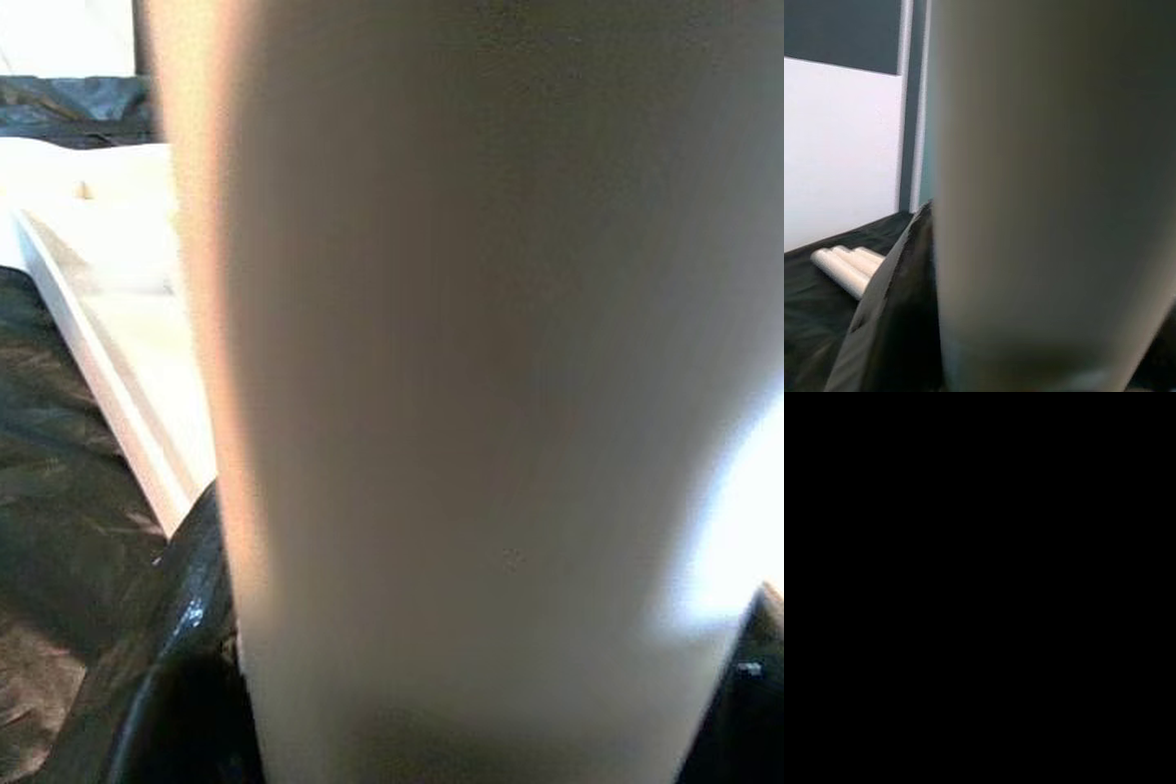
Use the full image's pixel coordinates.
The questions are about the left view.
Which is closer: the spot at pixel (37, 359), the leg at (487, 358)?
The leg at (487, 358) is nearer.
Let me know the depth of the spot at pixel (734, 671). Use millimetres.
It's about 62 mm away.
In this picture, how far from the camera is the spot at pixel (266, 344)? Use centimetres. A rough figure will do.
Around 5 cm.
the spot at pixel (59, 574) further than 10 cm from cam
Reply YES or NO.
YES
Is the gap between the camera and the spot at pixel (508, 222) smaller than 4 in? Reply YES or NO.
YES
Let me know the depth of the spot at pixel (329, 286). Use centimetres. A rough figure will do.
Estimated at 5 cm.
